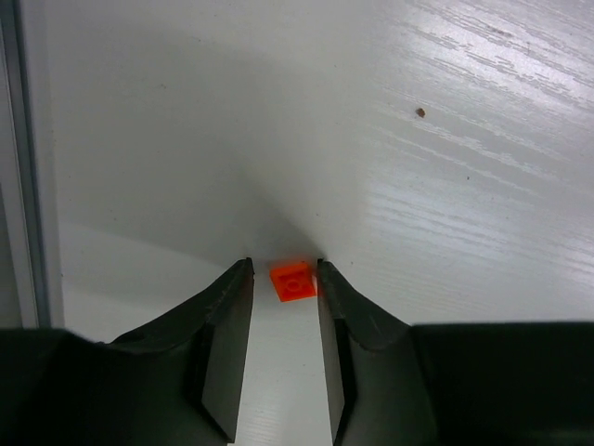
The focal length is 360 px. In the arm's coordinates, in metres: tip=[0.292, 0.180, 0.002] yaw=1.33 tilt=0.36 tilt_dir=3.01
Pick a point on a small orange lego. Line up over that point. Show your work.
Small orange lego: pixel (291, 281)
Spot straight below the gripper: (284, 268)
Error right in the image ≈ 0.003 m
Error up in the image ≈ -0.003 m
Image right, in the arm's axes = (cos(yaw), sin(yaw)) = (cos(1.33), sin(1.33)) = (0.238, 0.971)
Image up, in the arm's axes = (-sin(yaw), cos(yaw)) = (-0.971, 0.238)
Move = error right × image right + error up × image up = 0.003 × (0.238, 0.971) + (-0.003) × (-0.971, 0.238) = (0.004, 0.002) m
Target = tip + move = (0.292, 0.180) + (0.004, 0.002) = (0.296, 0.182) m
Length of the move = √(0.004² + 0.002²) = 0.004 m
Already lined up (within 0.02 m)? 0.004 < 0.02, so yes
